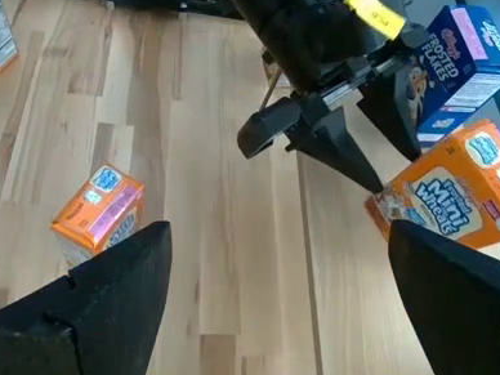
Q: How far must you still advance to be level with the blue box near (463, 63)?
A: 24.3 cm
Q: Find the left/right offset of the blue box near (463, 63) relative to the tips of the gripper.
A: 16.1 cm right
Q: Homework: in the wrist camera image, how far above or below the gripper axis is the blue box near (463, 63)?
A: 1.6 cm up
